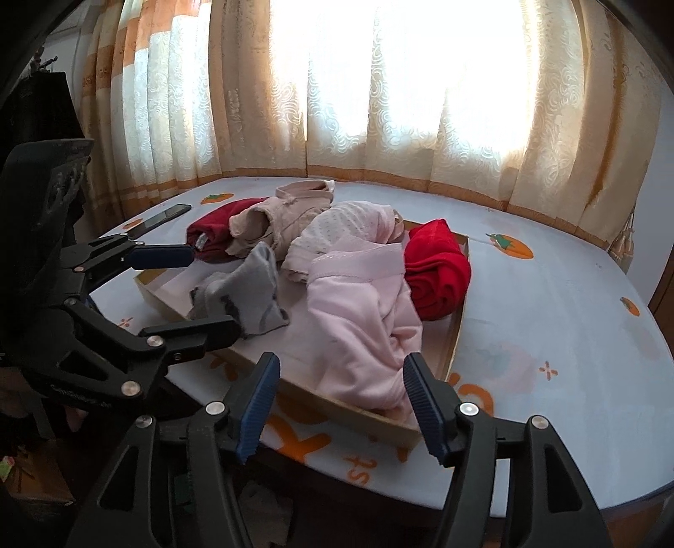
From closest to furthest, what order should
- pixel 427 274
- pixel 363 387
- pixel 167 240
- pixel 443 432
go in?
1. pixel 443 432
2. pixel 363 387
3. pixel 427 274
4. pixel 167 240

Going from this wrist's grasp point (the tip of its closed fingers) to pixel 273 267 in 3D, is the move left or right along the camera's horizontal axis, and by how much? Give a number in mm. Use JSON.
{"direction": "left", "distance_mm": 45}

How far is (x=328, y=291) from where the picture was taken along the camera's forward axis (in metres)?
0.15

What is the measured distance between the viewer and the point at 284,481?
114 millimetres

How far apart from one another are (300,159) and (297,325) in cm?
49.9

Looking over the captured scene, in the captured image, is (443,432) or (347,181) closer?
(443,432)

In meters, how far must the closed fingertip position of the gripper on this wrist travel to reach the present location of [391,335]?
0.03

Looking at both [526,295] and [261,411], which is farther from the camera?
[526,295]

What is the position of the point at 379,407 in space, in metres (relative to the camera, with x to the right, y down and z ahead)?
(0.019, 0.053, 0.108)

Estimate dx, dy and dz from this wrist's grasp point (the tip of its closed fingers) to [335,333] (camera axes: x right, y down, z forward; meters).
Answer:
(-0.003, -0.015, 0.002)

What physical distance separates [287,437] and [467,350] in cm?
13.1

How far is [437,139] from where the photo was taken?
1.340 feet

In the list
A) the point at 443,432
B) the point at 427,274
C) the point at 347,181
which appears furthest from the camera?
the point at 347,181

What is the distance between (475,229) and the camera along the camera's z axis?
1.103 ft

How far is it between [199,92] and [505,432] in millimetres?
881

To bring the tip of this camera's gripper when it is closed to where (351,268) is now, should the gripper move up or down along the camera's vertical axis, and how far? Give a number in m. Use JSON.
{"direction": "up", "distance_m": 0.051}

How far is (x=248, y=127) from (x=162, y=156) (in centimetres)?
39.1

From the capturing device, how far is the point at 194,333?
4.49 inches

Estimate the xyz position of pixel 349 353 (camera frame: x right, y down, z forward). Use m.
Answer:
(0.005, 0.030, 0.123)

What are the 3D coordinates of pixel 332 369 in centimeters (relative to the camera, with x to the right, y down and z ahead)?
(-0.3, 3.9, 12.7)

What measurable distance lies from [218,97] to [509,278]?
0.76m

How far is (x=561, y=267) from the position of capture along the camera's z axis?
254 mm

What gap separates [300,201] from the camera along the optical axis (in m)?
0.24

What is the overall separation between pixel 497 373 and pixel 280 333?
15.3 cm

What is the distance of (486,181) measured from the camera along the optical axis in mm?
412

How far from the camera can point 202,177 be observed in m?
0.68

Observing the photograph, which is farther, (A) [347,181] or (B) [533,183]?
(A) [347,181]
